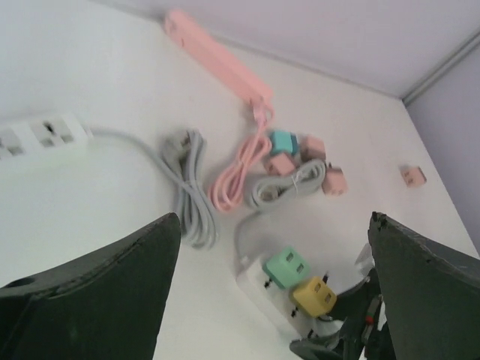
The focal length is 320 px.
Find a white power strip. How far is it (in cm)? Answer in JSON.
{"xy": [7, 146], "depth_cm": 32.9}
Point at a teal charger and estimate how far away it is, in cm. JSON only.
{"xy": [288, 269], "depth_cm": 37.1}
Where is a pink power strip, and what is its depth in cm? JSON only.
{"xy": [184, 30], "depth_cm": 55.4}
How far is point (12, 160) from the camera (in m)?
0.326
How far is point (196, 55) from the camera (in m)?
0.574
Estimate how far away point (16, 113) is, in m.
0.377
